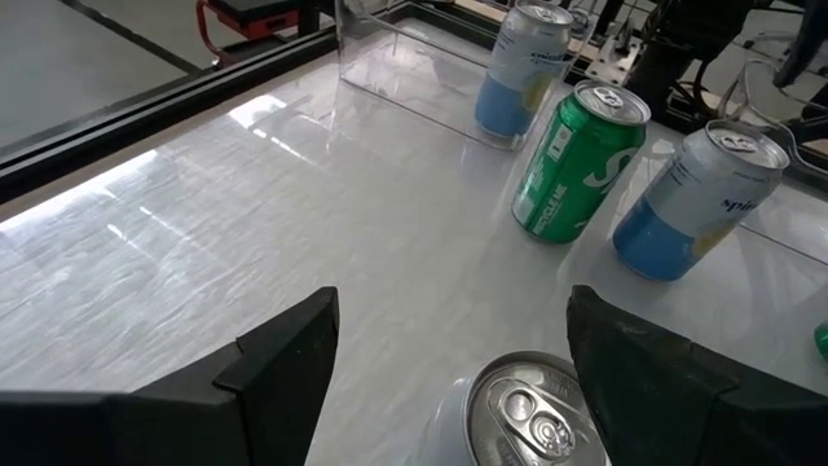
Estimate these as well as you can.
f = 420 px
**If you pan a magnifier upward starting at the photo's bottom edge, which of the blue-silver can seen at (533, 36) or the green can seen at (597, 131) does it pass over first?**
The green can

**Turned upside down by a half turn, would the image show the green can seen at (597, 131) in its right half?**
No

**Suppose a robot must pull the green can seen at (597, 131), not push it, so it ends up further off-centre in the image. Which side of the green can seen at (597, 131) should the gripper hold, left or right?**
Right

